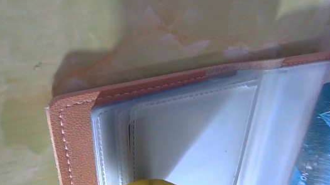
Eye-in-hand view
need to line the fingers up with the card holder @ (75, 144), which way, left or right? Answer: That's left.
